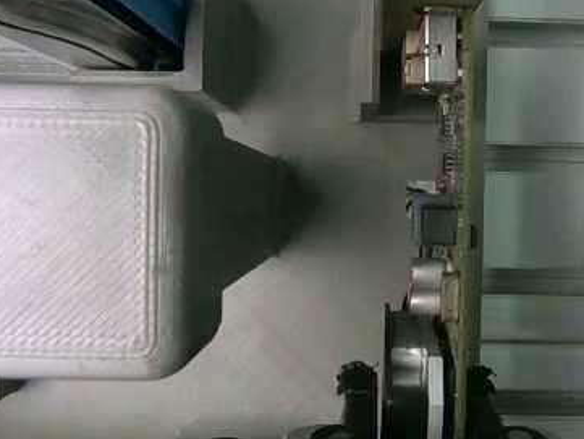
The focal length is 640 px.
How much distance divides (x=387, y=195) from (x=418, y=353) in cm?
8.0

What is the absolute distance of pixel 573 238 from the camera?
0.634ft

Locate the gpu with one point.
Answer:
(448, 153)

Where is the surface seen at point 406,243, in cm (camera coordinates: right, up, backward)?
(3.6, -0.8, -19.7)

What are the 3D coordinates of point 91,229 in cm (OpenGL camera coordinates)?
(-1.8, -0.1, -6.1)

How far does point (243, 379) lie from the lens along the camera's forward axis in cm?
20.5

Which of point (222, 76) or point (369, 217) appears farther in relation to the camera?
point (369, 217)

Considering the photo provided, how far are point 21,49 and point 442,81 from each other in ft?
0.297

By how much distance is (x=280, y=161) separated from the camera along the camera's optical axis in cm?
20.1

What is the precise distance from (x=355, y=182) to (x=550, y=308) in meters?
0.075

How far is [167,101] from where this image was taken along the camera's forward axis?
0.203 feet

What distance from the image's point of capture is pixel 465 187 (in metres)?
0.117

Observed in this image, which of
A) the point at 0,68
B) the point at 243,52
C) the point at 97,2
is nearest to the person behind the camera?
the point at 97,2

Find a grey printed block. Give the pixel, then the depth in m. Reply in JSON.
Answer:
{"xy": [39, 225], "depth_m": 0.061}

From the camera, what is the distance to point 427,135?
0.195 metres

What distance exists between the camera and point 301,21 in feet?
0.652

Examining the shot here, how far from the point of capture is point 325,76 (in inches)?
7.81

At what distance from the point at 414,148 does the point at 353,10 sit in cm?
4.7
